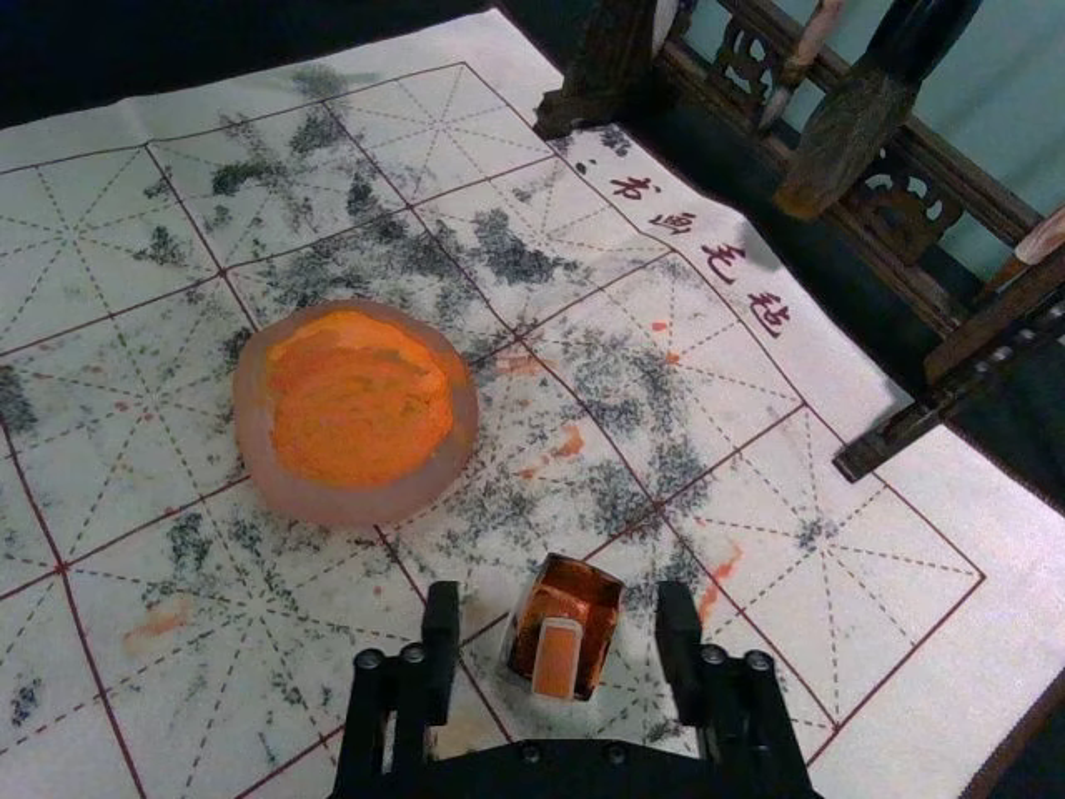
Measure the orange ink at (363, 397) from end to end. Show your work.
True size ≈ 6.8 cm
Edge pixels: (275, 406), (449, 390)
Size in pixels = √((449 - 275)² + (406 - 390)²) = 175 px
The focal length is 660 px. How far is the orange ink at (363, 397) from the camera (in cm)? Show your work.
Distance = focal length × true size / size in pixels = 660 × 6.8 / 175 = 25.6 cm
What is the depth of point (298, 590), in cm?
23.2
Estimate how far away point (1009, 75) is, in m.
0.33
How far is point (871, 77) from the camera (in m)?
0.24
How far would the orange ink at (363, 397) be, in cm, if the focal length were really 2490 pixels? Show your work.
Distance = focal length × true size / size in pixels = 2490 × 6.8 / 175 = 96.8 cm
